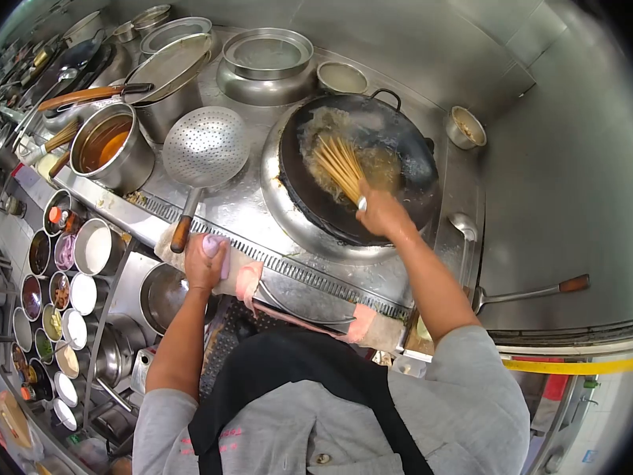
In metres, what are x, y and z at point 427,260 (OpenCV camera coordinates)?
(0.185, 0.037, 0.374)

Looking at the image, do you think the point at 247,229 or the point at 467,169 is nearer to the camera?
the point at 247,229

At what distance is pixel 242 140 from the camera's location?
0.628 m

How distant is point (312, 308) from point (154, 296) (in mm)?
578

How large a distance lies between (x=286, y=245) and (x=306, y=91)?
0.553 m

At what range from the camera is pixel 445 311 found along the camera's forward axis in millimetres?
344

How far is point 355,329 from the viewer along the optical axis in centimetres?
57.6

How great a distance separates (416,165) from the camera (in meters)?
0.663

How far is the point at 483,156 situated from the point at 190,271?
3.569 ft

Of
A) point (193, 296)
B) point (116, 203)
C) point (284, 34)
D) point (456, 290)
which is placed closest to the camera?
point (456, 290)

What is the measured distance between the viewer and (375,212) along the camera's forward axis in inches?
17.16

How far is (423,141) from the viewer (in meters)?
0.642

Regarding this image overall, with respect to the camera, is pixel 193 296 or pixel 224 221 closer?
pixel 193 296

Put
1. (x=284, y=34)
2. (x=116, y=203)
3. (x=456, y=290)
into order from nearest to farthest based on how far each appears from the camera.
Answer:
(x=456, y=290) < (x=116, y=203) < (x=284, y=34)

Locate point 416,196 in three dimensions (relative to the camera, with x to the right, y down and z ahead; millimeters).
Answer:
(284, -117, 645)

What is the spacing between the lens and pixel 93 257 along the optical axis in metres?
0.442

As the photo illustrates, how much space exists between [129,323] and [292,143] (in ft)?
3.662

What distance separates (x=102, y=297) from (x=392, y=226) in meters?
0.753

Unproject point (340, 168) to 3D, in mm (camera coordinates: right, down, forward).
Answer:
(58, -165, 568)

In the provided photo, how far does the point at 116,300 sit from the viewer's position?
883mm

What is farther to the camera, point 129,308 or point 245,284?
point 129,308

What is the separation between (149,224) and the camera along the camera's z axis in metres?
0.537

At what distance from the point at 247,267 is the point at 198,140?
1.388 ft
